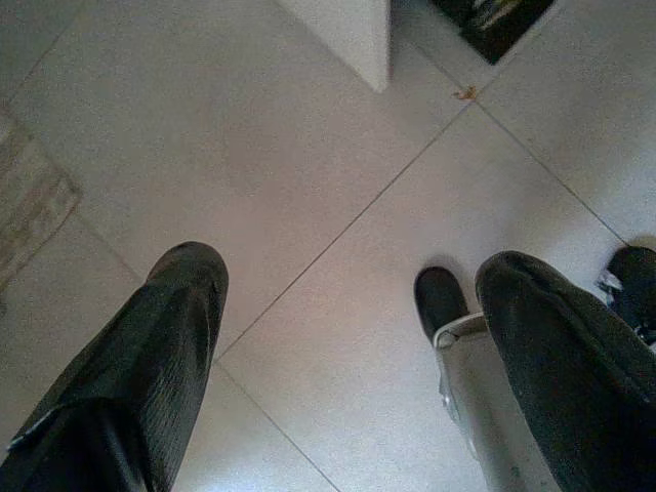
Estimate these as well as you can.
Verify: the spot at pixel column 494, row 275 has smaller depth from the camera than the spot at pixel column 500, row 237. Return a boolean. True
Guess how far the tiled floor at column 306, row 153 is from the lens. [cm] 61.2 cm
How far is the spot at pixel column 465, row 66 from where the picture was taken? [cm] 57.3 cm
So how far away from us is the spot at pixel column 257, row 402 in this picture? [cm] 64.7 cm
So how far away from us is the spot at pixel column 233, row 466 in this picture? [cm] 65.9 cm
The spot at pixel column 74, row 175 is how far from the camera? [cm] 66.6 cm
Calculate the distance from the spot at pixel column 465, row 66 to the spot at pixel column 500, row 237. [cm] 24.2 cm
